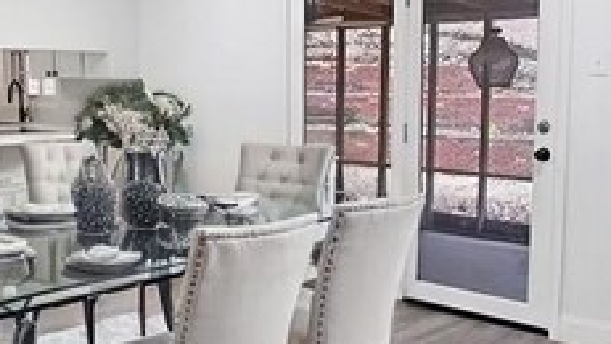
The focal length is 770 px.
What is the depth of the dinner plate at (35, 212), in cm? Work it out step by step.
Edges: (6, 212), (74, 213)
Physical size ≈ 27.1 cm
Size in pixels = √((74 − 6)² + (213 − 212)²) = 68 px
Distance from the camera = focal length × physical size / size in pixels = 770 × 27.1 / 68 = 306.9 cm
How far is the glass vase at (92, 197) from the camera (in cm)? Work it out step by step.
Edges: (94, 154), (94, 242)
Physical size ≈ 32.1 cm
Size in pixels = 242 − 154 = 88 px
Distance from the camera = focal length × physical size / size in pixels = 770 × 32.1 / 88 = 280.9 cm
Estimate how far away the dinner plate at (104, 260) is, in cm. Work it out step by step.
Edges: (66, 259), (143, 259)
Physical size ≈ 23.5 cm
Size in pixels = 143 − 66 = 77 px
Distance from the camera = focal length × physical size / size in pixels = 770 × 23.5 / 77 = 235.0 cm
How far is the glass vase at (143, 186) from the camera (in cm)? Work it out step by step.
Edges: (143, 151), (143, 230)
Physical size ≈ 29.7 cm
Size in pixels = 230 − 151 = 79 px
Distance from the camera = focal length × physical size / size in pixels = 770 × 29.7 / 79 = 289.5 cm
